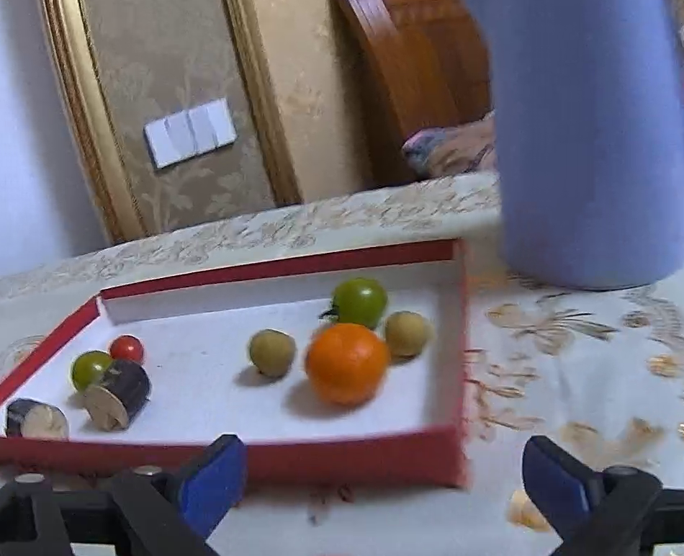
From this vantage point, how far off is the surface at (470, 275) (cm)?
The surface at (470, 275) sits about 39.4 centimetres away.
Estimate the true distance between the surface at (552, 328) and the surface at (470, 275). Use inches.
Around 3.9 inches, point to point.
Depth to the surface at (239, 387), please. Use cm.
Estimated at 32.5 centimetres.
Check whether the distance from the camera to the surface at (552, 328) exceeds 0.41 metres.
Nope
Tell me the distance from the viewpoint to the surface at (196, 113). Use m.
It's roughly 1.023 metres from the lens.
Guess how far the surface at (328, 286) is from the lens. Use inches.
I'd estimate 15.8 inches.
